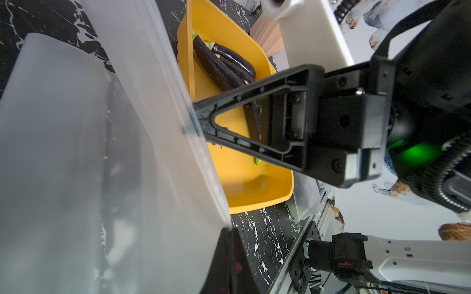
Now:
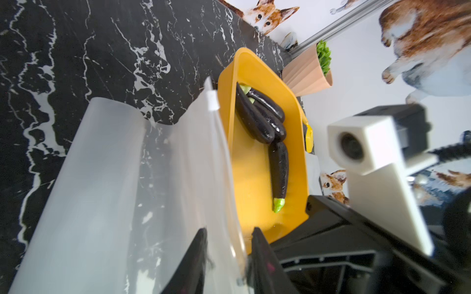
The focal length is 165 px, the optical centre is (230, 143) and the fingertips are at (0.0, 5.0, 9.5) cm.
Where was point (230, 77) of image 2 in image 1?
[185, 22]
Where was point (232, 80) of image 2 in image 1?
[187, 27]
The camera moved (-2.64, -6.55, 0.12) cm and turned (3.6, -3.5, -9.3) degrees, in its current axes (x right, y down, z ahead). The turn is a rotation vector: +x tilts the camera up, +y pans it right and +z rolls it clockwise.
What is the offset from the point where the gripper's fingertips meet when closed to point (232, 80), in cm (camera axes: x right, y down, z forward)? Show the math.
Same point in image 1: (187, 27)
Lens distortion: small
With the camera's turn undone = (187, 27) rotated by (-3.6, 3.5, 9.3) degrees = (216, 39)
Shift in y = 39 - 80 = -41 px
Pixels from centre = 39 - 143 = -104 px
Depth = (focal length × move down - pixels from centre × move ahead) / shift = (165 × (-6.55) - (-104) × 0.12) / (-41) = (-1080.75 - (-12.48)) / (-41) = -1068.27 / (-41) = 26.1 cm
Right of the camera ≈ 0.4 cm
Down from the camera ≈ -9.3 cm
Offset = (right, down, depth) - fingertips = (0.4, -9.3, 26.1) - (0.0, 5.0, 9.5) = (0.4, -14.3, 16.6) cm
Would closing now pinch that exact spot? no
